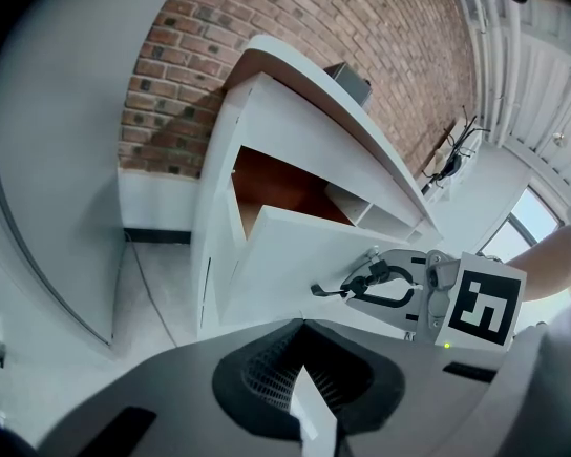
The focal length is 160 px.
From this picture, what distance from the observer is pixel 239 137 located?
15.9cm

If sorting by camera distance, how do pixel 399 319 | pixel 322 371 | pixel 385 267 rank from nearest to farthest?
pixel 322 371, pixel 399 319, pixel 385 267

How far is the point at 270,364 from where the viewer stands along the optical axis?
6.5 centimetres

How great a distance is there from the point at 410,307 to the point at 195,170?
782mm

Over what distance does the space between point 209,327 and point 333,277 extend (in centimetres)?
48.3

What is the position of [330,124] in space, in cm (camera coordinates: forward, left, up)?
(18.0, -5.4, 13.4)

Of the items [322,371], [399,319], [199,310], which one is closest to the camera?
[322,371]

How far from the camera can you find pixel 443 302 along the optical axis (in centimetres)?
9.6

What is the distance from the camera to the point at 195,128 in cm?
51.4

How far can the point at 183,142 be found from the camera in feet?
1.725

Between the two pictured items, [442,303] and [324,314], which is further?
[324,314]

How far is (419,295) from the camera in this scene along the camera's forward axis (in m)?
0.124

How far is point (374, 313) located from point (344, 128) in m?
0.241

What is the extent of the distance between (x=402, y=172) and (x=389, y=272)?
0.519ft

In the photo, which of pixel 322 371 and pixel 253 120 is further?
pixel 253 120

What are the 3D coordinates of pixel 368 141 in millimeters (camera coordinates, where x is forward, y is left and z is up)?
(179, -106, 117)

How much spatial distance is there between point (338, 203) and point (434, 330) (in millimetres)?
353

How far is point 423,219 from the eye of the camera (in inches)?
22.96

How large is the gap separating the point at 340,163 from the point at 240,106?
0.520 ft

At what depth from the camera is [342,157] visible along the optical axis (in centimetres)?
22.2

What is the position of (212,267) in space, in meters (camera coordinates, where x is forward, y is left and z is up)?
(0.260, 0.127, -0.065)

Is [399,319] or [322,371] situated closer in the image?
[322,371]

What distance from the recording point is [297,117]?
0.163 metres
